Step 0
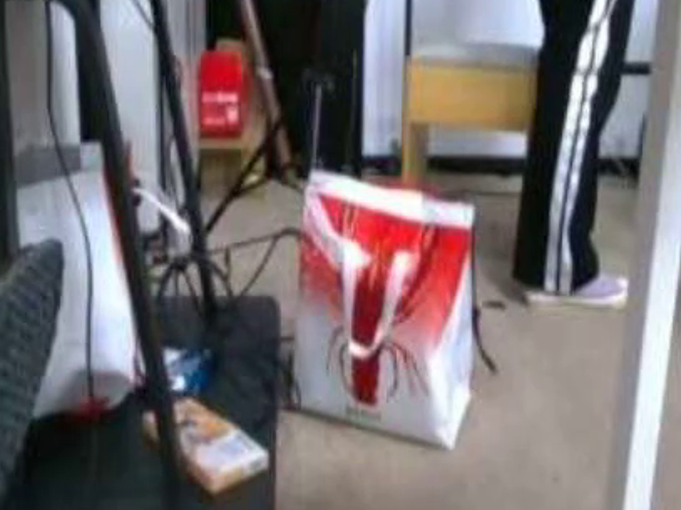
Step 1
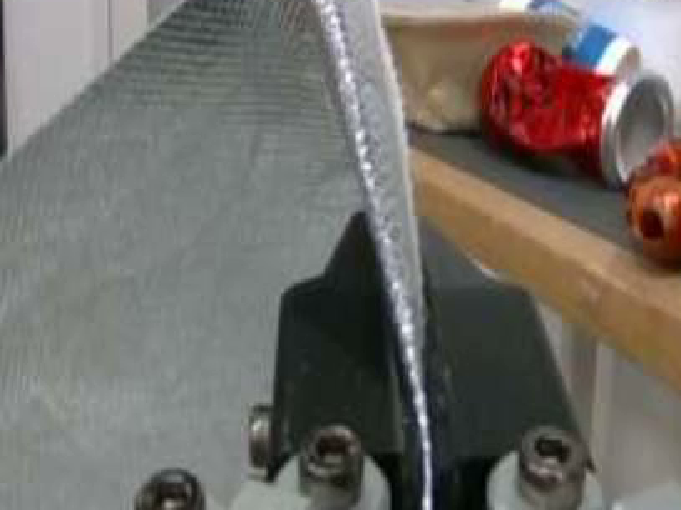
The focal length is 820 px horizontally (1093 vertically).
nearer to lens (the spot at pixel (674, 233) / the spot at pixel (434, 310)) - the spot at pixel (434, 310)
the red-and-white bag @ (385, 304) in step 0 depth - 131 centimeters
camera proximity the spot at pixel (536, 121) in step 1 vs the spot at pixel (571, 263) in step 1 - the spot at pixel (571, 263) in step 1
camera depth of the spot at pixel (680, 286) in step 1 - 34 centimeters
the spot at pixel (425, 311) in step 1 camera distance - 12 centimeters
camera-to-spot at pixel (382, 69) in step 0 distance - 292 centimeters
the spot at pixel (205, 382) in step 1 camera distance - 16 centimeters
